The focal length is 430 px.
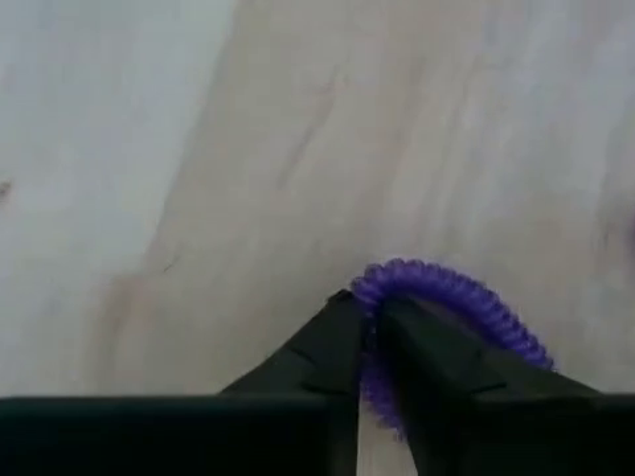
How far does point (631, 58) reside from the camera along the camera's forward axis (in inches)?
4.61

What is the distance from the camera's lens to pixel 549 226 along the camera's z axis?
0.112m

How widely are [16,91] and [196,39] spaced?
5.4 cm

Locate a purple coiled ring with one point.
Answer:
(461,300)

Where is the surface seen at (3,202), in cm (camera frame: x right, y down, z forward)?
(-8.7, -1.0, 11.8)

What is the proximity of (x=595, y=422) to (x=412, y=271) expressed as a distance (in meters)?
0.064

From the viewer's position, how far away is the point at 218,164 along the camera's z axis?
118mm

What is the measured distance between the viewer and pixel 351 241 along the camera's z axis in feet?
0.374

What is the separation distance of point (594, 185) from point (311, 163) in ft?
0.246

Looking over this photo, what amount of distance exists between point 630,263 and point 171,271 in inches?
4.70

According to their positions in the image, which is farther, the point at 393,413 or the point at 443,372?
the point at 393,413

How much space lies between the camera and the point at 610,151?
114 mm

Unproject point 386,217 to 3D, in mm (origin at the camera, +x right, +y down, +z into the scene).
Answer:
(18, -5, 114)

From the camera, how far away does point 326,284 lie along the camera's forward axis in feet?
0.369

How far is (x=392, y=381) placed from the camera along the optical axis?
9.2 cm

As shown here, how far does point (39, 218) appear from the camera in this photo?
117mm
